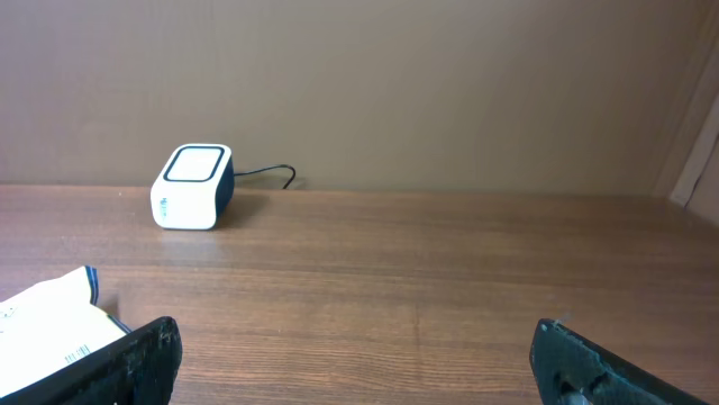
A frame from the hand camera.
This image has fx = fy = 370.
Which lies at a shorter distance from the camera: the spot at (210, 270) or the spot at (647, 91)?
the spot at (210, 270)
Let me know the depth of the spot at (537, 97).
roughly 0.573 m
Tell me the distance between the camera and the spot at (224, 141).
roughly 0.613 m
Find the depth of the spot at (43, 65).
roughly 0.568 m
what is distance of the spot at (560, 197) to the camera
roughly 0.623 m
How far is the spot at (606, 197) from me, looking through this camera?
roughly 0.628 m
